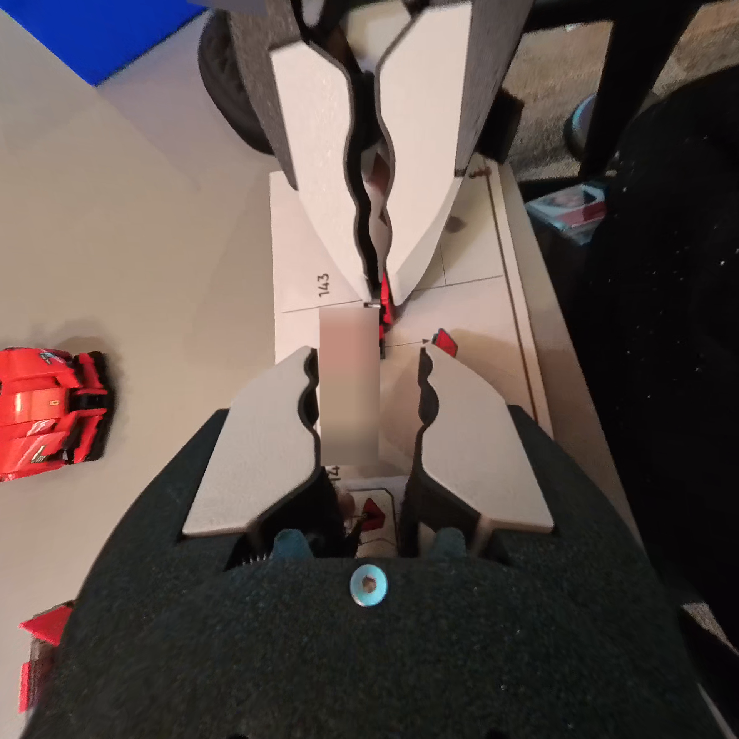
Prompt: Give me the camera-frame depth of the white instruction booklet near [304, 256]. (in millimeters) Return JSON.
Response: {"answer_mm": 174}

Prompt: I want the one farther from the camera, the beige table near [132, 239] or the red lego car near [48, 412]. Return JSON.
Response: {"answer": "beige table"}

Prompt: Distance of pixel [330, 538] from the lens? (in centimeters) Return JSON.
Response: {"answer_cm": 14.0}

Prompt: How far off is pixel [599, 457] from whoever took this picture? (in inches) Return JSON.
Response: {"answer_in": 5.1}

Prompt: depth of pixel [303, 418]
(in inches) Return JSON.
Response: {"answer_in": 3.6}

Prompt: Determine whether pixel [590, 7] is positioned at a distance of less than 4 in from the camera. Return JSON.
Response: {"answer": false}

